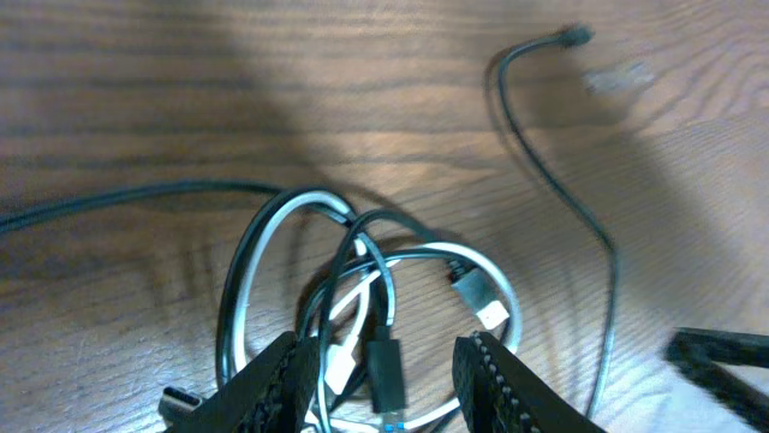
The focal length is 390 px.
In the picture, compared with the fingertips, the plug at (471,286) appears higher.
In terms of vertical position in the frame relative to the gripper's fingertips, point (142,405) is further down.
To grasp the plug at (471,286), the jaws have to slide right.
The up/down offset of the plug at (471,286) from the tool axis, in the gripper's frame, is 4 centimeters down.
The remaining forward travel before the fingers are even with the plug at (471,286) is 9 centimeters.
